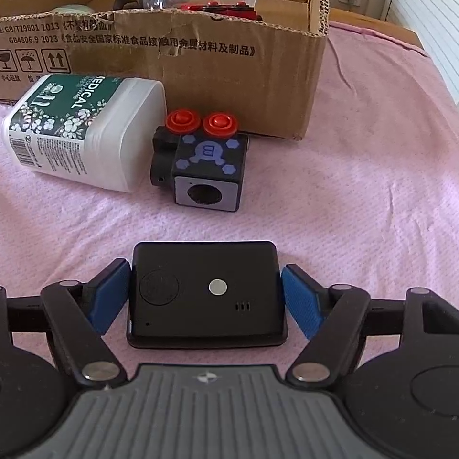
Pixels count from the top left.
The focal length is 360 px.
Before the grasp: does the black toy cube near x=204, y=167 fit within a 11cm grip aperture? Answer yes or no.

yes

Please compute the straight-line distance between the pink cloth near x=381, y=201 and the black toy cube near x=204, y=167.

roughly 11.0cm

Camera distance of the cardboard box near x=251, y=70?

roughly 18.6cm

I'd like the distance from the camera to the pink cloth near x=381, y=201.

roughly 19.7cm

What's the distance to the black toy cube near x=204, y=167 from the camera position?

roughly 17.5cm

